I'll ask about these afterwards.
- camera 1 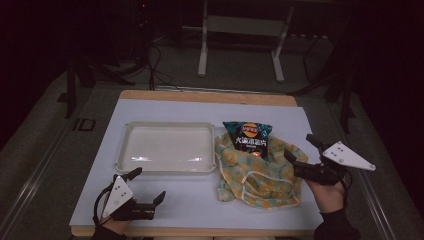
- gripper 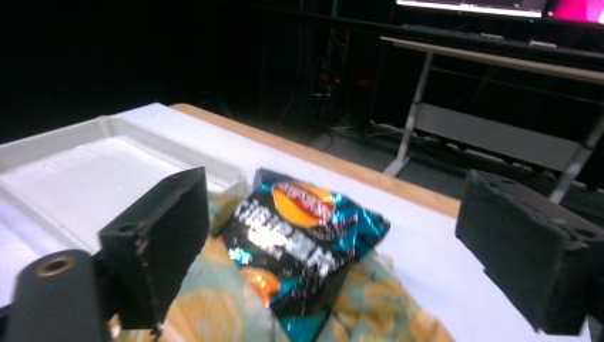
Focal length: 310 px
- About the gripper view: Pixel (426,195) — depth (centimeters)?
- approx. 52.1 centimetres
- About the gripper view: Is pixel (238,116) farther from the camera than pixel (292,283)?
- yes
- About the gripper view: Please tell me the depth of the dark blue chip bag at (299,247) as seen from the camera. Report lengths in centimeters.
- approx. 26.8 centimetres
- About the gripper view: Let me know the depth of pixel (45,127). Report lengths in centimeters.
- approx. 119.5 centimetres
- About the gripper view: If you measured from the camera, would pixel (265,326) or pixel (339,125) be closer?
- pixel (265,326)
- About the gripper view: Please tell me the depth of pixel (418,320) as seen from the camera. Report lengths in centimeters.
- approx. 21.3 centimetres
